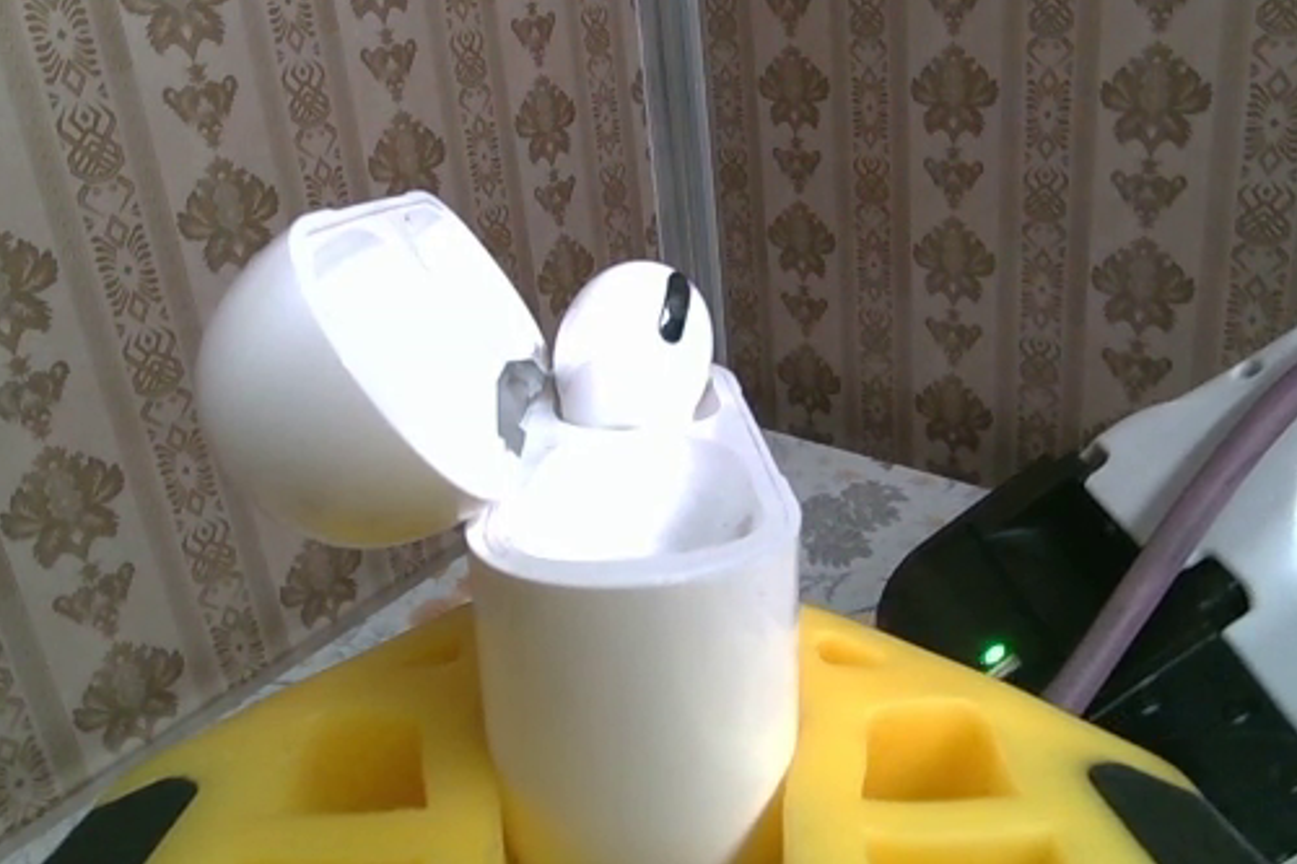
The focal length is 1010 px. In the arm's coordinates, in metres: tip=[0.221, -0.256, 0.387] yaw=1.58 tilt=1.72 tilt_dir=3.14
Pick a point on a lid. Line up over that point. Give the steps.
Lid: at (367, 341)
Where the gripper would land: (640, 659)
Gap right in the picture ≈ -0.012 m
Gap up in the picture ≈ -0.021 m, after correcting for the viewing angle (in raw pixels, the point is above the landing spot)
Picture right, in the arm's axes = (cos(yaw), sin(yaw)) = (cos(1.58), sin(1.58)) = (-0.009, 1.000)
Picture up, in the arm's axes = (-sin(yaw), cos(yaw)) = (-1.000, -0.009)
Move = gap right × picture right + gap up × picture up = -0.012 × (-0.009, 1.000) + (-0.021) × (-1.000, -0.009) = (0.021, -0.012) m
Target = tip + move = (0.221, -0.256) + (0.021, -0.012) = (0.242, -0.268) m
Length of the move = √(0.021² + (-0.012)²) = 0.024 m
Lined up before moving (within 0.02 m)? 0.024 ≥ 0.02, so no
